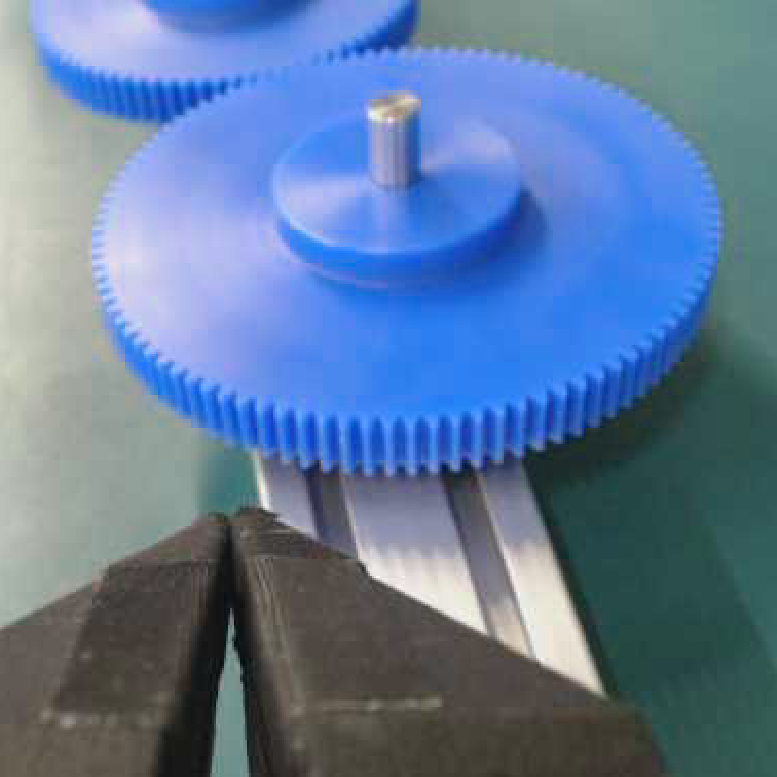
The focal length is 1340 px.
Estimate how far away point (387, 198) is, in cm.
31.4
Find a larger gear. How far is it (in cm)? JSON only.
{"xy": [336, 319], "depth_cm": 30.2}
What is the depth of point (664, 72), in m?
0.447
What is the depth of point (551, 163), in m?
0.331
